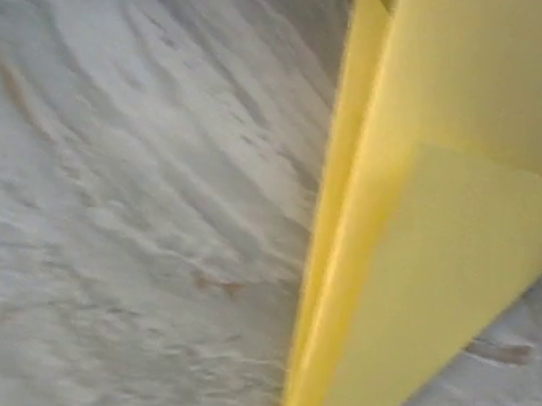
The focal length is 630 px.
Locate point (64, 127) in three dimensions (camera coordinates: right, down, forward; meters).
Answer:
(-0.044, -0.016, 0.138)

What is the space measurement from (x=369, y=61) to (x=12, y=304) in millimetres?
98

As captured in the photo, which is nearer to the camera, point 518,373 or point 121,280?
point 121,280

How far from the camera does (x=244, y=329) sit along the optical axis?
0.486 feet

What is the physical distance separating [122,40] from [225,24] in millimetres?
24

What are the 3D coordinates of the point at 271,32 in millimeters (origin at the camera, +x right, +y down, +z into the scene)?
(0, -40, 151)

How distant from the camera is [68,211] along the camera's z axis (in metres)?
0.138

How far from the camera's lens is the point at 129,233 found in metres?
0.141

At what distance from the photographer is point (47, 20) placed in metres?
0.138

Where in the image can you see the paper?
(440,217)

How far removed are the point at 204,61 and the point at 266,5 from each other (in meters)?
0.021

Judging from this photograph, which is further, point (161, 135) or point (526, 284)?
point (526, 284)

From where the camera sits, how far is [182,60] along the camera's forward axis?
0.477 feet

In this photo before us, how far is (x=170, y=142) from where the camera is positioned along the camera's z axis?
14.4 centimetres

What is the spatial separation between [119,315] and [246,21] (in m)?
0.074

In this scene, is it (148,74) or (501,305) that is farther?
(501,305)

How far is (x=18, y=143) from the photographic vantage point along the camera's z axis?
0.445 feet

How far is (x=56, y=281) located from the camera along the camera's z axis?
137mm
